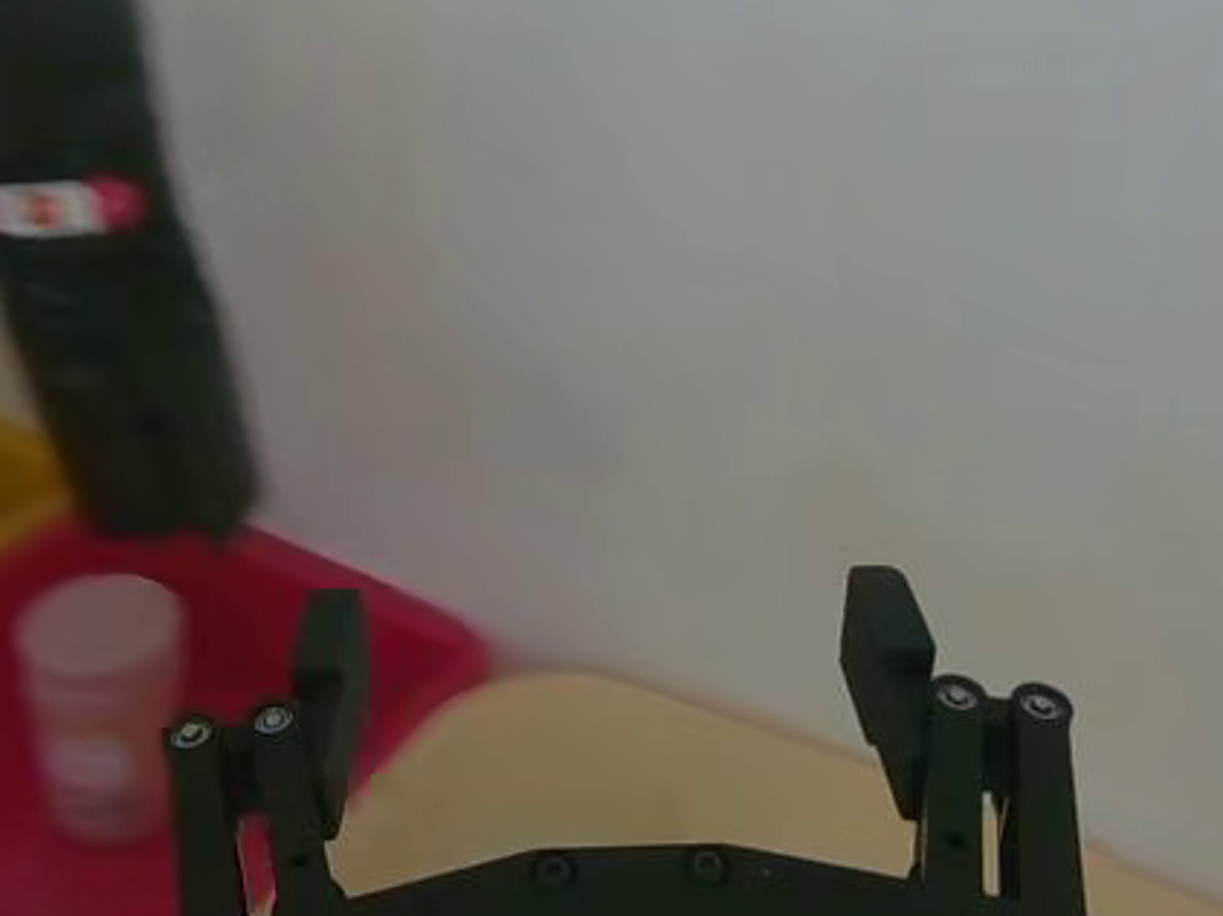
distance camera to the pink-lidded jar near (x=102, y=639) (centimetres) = 36.5
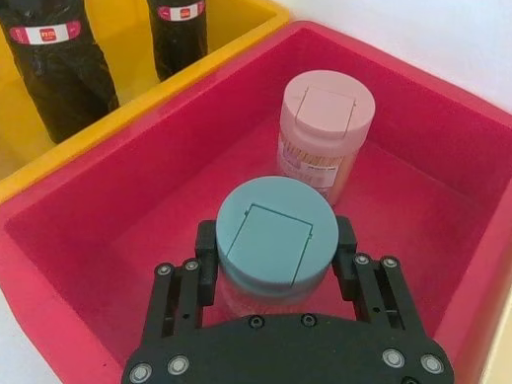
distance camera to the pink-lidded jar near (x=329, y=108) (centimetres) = 20.4
